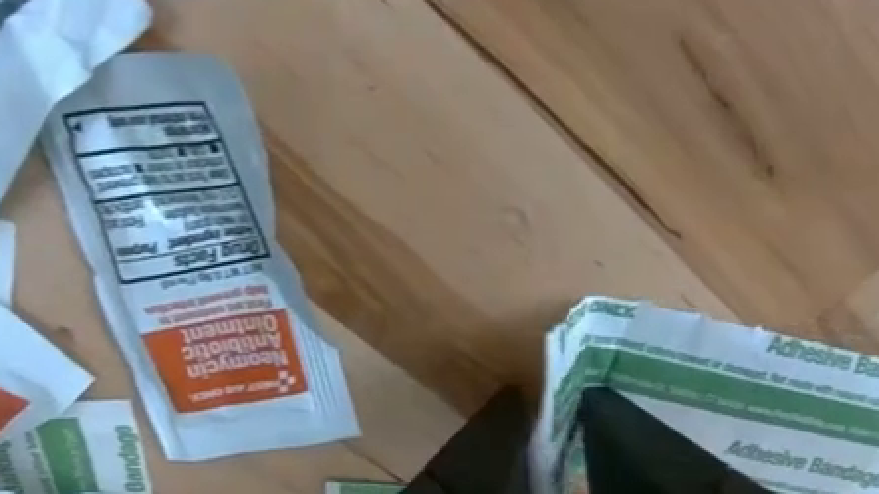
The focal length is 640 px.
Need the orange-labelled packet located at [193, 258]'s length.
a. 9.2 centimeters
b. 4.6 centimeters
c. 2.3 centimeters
b. 4.6 centimeters
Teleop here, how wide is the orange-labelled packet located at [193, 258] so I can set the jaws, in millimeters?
20 millimeters
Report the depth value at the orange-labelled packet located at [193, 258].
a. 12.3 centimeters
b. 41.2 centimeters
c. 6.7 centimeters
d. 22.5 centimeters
c. 6.7 centimeters
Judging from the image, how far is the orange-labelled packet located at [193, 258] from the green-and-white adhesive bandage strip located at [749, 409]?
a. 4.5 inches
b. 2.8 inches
b. 2.8 inches
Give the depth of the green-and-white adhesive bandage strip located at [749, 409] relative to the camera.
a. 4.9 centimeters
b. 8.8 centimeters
b. 8.8 centimeters
